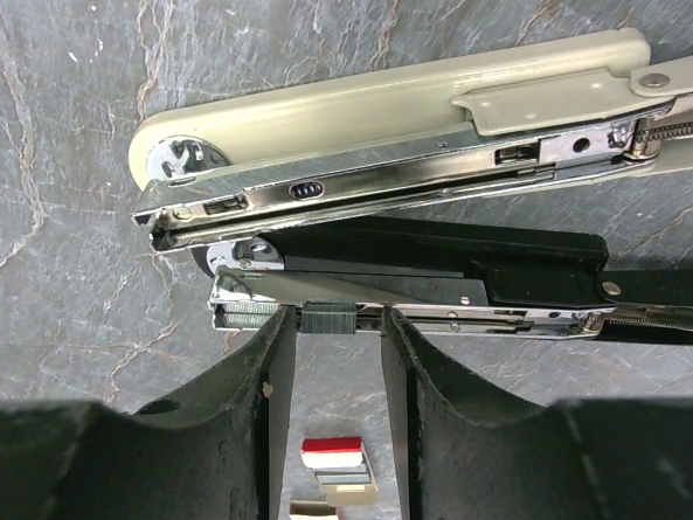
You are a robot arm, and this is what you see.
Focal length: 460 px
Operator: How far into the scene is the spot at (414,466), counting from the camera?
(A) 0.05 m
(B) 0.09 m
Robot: B
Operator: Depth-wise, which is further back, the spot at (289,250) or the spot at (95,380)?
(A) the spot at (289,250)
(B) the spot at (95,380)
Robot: B
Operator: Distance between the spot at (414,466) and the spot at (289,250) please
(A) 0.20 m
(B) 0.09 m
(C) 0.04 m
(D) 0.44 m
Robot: B
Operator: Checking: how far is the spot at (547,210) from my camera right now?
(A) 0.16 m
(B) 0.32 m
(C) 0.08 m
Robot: A
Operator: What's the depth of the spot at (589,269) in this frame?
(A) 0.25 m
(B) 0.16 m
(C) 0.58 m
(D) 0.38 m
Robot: B
